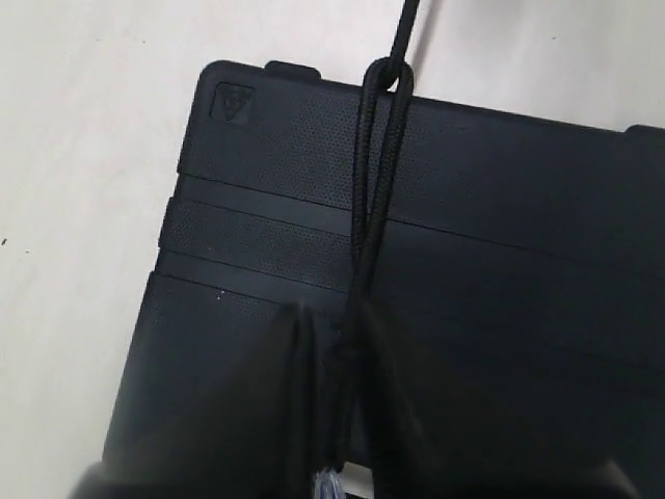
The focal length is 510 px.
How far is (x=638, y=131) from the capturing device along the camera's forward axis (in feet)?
0.74

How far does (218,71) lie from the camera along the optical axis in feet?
0.83

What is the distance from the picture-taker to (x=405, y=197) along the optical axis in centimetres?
22.9

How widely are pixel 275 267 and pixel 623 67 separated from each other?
0.22 meters

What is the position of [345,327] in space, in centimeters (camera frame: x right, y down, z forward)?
(0.6, 4.4, 22.2)

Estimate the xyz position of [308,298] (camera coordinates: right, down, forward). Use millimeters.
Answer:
(-10, 32, 227)

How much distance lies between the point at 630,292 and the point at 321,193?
0.14 metres

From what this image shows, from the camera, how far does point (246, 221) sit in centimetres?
23.5

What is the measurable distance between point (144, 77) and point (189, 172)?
0.422 feet

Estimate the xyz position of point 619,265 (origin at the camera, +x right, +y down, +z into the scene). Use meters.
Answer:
(0.120, 0.016, 0.214)

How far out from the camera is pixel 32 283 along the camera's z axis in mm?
334

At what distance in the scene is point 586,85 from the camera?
284 mm

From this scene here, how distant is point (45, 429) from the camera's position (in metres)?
0.32

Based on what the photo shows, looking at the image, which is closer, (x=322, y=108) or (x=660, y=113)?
(x=322, y=108)

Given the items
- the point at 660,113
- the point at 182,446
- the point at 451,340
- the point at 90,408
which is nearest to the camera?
the point at 182,446

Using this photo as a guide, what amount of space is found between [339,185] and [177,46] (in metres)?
0.17

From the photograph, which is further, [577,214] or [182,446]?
[577,214]

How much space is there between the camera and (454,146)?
22.9 cm

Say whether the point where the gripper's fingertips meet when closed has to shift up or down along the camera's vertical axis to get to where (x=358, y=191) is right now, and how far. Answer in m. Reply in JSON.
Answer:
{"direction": "up", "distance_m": 0.048}

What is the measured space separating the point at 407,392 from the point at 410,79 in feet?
0.62

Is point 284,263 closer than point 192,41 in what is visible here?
Yes

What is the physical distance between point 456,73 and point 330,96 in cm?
9.7

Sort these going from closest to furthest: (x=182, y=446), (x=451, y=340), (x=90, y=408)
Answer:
(x=182, y=446) < (x=451, y=340) < (x=90, y=408)

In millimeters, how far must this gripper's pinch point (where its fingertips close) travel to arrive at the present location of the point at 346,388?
104

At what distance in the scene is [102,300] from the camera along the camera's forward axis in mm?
324

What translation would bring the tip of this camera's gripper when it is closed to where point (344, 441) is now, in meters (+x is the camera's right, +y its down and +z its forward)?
(0.004, 0.058, 0.095)

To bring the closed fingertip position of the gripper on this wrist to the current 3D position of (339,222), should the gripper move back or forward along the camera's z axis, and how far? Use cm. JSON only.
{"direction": "forward", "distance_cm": 11.0}
